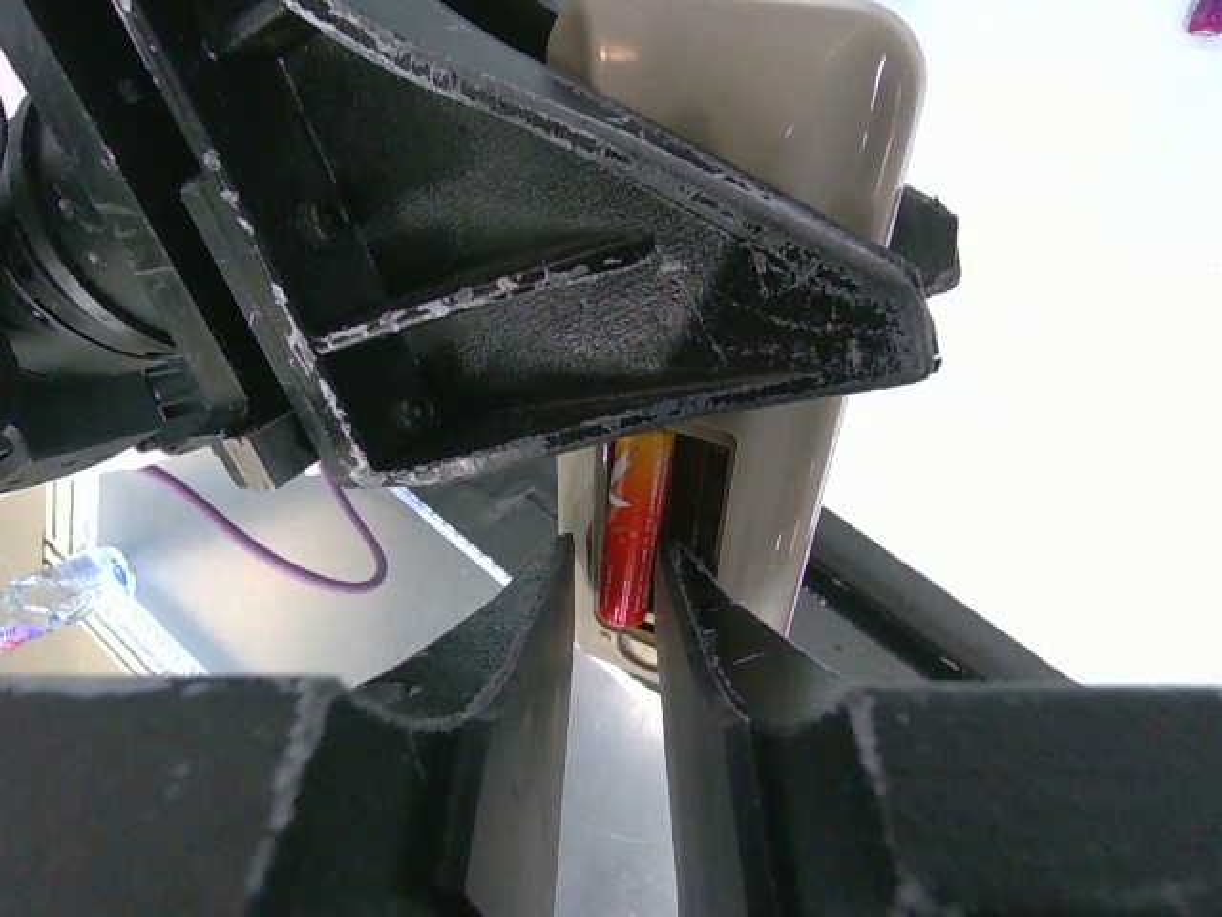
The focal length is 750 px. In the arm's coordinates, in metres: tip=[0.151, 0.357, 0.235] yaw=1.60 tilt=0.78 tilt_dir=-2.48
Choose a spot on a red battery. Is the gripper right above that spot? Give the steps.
Red battery: pixel (638, 457)
Going straight down, the gripper lands at: (613, 547)
Error right in the image ≈ 0.014 m
Error up in the image ≈ 0.024 m
Image right, in the arm's axes = (cos(yaw), sin(yaw)) = (cos(1.60), sin(1.60)) = (-0.029, 1.000)
Image up, in the arm's axes = (-sin(yaw), cos(yaw)) = (-1.000, -0.029)
Move = error right * image right + error up * image up = 0.014 * (-0.029, 1.000) + 0.024 * (-1.000, -0.029) = (-0.024, 0.013) m
New position = tip + move = (0.151, 0.357) + (-0.024, 0.013) = (0.127, 0.370) m
Distance to move = sqrt((-0.024)^2 + 0.013^2) = 0.027 m
Lined up (within 0.02 m)? 0.027 >= 0.02, so no
